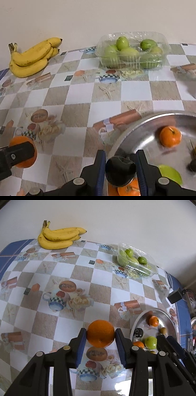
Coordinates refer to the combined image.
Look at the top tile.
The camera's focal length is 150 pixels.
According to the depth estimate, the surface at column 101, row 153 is 11.2 centimetres from the camera.
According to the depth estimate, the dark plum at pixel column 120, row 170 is 10.8 centimetres from the camera.
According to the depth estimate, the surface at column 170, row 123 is 23.0 centimetres from the camera.
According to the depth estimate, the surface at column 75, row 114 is 31.6 centimetres from the camera.
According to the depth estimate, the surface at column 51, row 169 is 24.2 centimetres from the camera.
